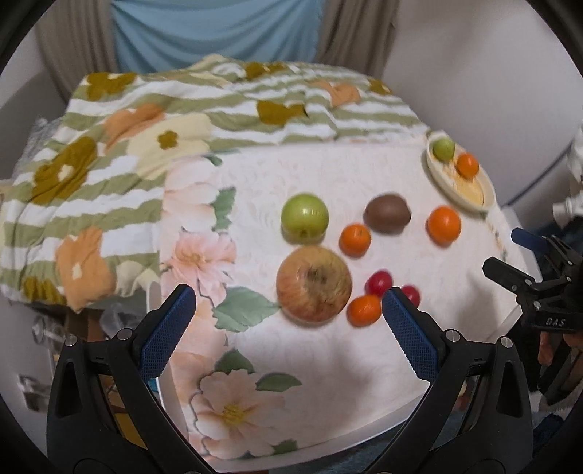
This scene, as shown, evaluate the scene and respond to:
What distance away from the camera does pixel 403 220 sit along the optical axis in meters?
0.266

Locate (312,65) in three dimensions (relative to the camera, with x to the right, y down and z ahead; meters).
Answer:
(0.127, -0.921, 1.075)

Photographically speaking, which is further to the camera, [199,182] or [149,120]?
[149,120]

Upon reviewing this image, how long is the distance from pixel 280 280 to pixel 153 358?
5.37 inches

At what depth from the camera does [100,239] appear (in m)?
0.417

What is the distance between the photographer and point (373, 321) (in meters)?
0.203

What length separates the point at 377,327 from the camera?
0.219 m

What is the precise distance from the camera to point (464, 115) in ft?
2.376

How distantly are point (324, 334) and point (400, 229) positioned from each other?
181 millimetres

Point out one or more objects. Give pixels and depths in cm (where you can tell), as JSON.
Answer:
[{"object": "kiwi", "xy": [387, 212], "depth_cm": 26.4}, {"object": "green apple", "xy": [304, 218], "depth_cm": 23.3}, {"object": "russet apple", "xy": [314, 284], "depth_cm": 18.0}, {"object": "cream plate", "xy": [488, 197]}]

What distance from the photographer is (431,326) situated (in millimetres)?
68

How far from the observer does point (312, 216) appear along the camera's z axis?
235 mm

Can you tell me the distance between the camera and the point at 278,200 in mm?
296

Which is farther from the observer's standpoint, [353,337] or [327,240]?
[327,240]

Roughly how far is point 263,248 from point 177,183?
16.0 cm

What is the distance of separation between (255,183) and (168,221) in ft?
0.424

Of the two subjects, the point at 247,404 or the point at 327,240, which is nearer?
the point at 247,404

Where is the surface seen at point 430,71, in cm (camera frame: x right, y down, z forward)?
(74.3, -80.0, 81.0)
